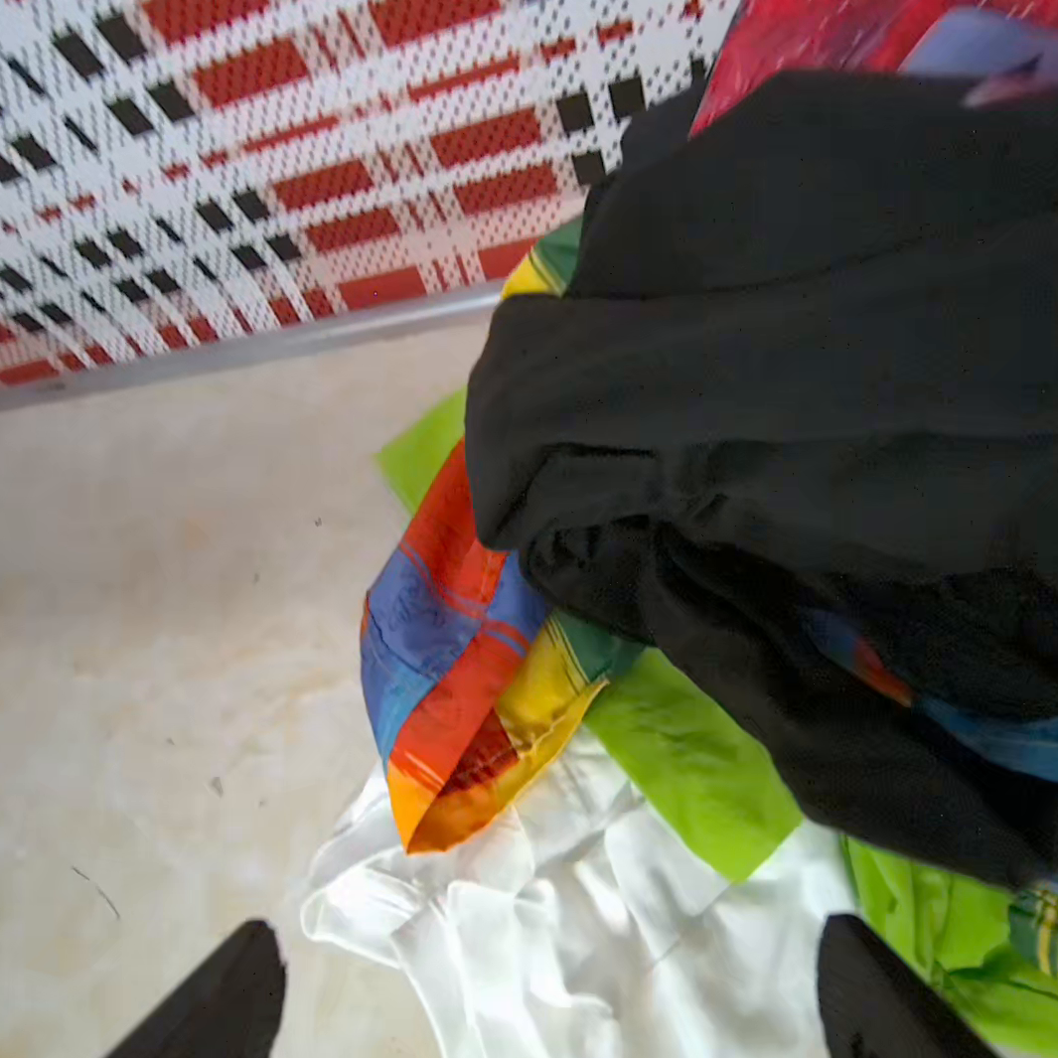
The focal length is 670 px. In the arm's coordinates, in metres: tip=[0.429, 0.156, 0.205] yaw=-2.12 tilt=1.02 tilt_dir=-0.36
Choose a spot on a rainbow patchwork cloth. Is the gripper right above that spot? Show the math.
Rainbow patchwork cloth: at (481, 673)
Spot straight below the gripper: (671, 978)
Gap right in the image: about -0.057 m
Gap up in the image: about 0.092 m
Image right, in the arm's axes = (cos(yaw), sin(yaw)) = (cos(-2.12), sin(-2.12)) = (-0.522, -0.853)
Image up, in the arm's axes = (-sin(yaw), cos(yaw)) = (0.853, -0.522)
Move = gap right * image right + gap up * image up = -0.057 * (-0.522, -0.853) + 0.092 * (0.853, -0.522) = (0.108, 0.001) m
New position = tip + move = (0.429, 0.156) + (0.108, 0.001) = (0.537, 0.157) m
Length of the move = sqrt(0.108^2 + 0.001^2) = 0.108 m
Lined up (within 0.02 m)? 0.108 >= 0.02, so no
